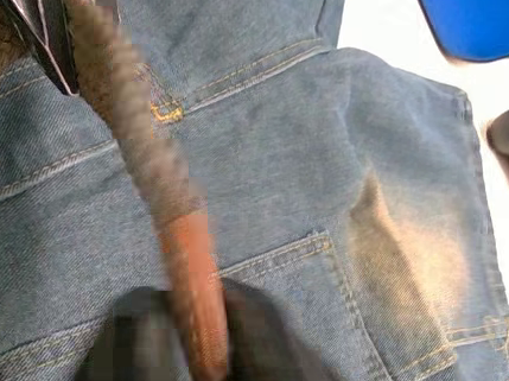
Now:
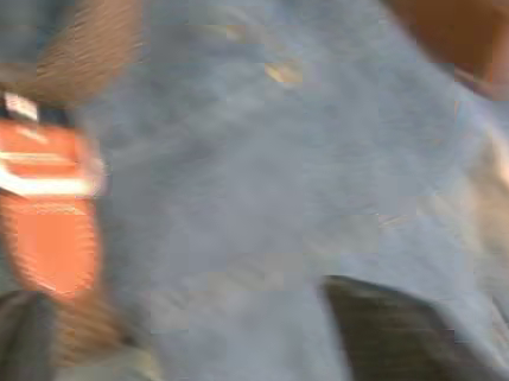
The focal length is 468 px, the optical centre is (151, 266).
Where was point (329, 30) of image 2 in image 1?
[217, 67]
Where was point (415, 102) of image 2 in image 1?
[301, 143]
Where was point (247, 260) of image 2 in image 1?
hidden
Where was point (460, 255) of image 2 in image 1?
[341, 294]
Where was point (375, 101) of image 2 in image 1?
[261, 141]
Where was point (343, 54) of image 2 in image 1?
[230, 92]
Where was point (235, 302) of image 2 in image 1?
hidden
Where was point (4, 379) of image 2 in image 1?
on the gripper
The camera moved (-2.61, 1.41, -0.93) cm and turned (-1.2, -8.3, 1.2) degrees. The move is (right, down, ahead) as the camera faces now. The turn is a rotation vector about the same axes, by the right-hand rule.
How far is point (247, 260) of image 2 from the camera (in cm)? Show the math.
In image 1: hidden, so can't triangulate
Depth ≈ 19.8 cm
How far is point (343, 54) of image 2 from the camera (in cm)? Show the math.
In image 1: (230, 92)
Lens distortion: small
Corrected for the turn = (230, 92) rotated by (1.2, 8.3, -1.2) degrees = (299, 72)
Parallax in x = 299 - 343 = -44 px
Pixels from centre = 299 - 151 = 148 px
Depth = (focal length * move right - pixels from centre * move ahead) / parallax = (468 * (-2.61) - 148 * (-0.93)) / (-44) = (-1221.48 - (-137.64)) / (-44) = -1083.84 / (-44) = 24.6 cm
